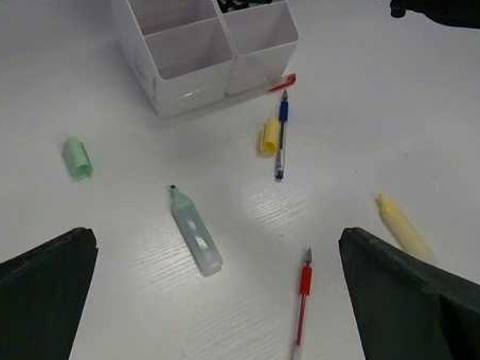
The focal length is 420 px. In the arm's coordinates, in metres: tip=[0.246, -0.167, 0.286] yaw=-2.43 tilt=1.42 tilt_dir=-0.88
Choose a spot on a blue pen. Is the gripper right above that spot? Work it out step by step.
Blue pen: pixel (280, 163)
Where the gripper would land: (177, 356)
Gap right in the picture ≈ 0.107 m
Gap up in the picture ≈ 0.217 m
Picture right, in the arm's axes = (cos(yaw), sin(yaw)) = (cos(-2.43), sin(-2.43)) = (-0.757, -0.653)
Picture up, in the arm's axes = (-sin(yaw), cos(yaw)) = (0.653, -0.757)
Move = gap right · picture right + gap up · picture up = 0.107 · (-0.757, -0.653) + 0.217 · (0.653, -0.757) = (0.061, -0.234) m
Goal = tip + move = (0.246, -0.167) + (0.061, -0.234) = (0.307, -0.401) m
Length of the move = √(0.061² + (-0.234)²) = 0.242 m
Lined up (within 0.02 m)? 0.242 ≥ 0.02, so no
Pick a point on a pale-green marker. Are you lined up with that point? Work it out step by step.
Pale-green marker: pixel (195, 234)
Where the gripper would land: (177, 356)
Gap right in the picture ≈ 0.010 m
Gap up in the picture ≈ 0.118 m
Picture right, in the arm's axes = (cos(yaw), sin(yaw)) = (cos(-2.43), sin(-2.43)) = (-0.757, -0.653)
Picture up, in the arm's axes = (-sin(yaw), cos(yaw)) = (0.653, -0.757)
Move = gap right · picture right + gap up · picture up = 0.010 · (-0.757, -0.653) + 0.118 · (0.653, -0.757) = (0.069, -0.096) m
Goal = tip + move = (0.246, -0.167) + (0.069, -0.096) = (0.315, -0.263) m
Length of the move = √(0.069² + (-0.096)²) = 0.118 m
Lined up (within 0.02 m)? 0.118 ≥ 0.02, so no
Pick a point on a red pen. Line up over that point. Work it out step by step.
Red pen: pixel (306, 274)
Where the gripper would land: (177, 356)
Gap right in the picture ≈ 0.129 m
Gap up in the picture ≈ 0.082 m
Picture right, in the arm's axes = (cos(yaw), sin(yaw)) = (cos(-2.43), sin(-2.43)) = (-0.757, -0.653)
Picture up, in the arm's axes = (-sin(yaw), cos(yaw)) = (0.653, -0.757)
Move = gap right · picture right + gap up · picture up = 0.129 · (-0.757, -0.653) + 0.082 · (0.653, -0.757) = (-0.044, -0.146) m
Goal = tip + move = (0.246, -0.167) + (-0.044, -0.146) = (0.202, -0.313) m
Length of the move = √((-0.044)² + (-0.146)²) = 0.152 m
Lined up before moving (within 0.02 m)? 0.152 ≥ 0.02, so no
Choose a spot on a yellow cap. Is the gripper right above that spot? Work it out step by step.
Yellow cap: pixel (270, 130)
Where the gripper would land: (177, 356)
Gap right in the picture ≈ 0.094 m
Gap up in the picture ≈ 0.253 m
Picture right, in the arm's axes = (cos(yaw), sin(yaw)) = (cos(-2.43), sin(-2.43)) = (-0.757, -0.653)
Picture up, in the arm's axes = (-sin(yaw), cos(yaw)) = (0.653, -0.757)
Move = gap right · picture right + gap up · picture up = 0.094 · (-0.757, -0.653) + 0.253 · (0.653, -0.757) = (0.094, -0.253) m
Goal = tip + move = (0.246, -0.167) + (0.094, -0.253) = (0.340, -0.420) m
Length of the move = √(0.094² + (-0.253)²) = 0.270 m
Lined up (within 0.02 m)? 0.270 ≥ 0.02, so no
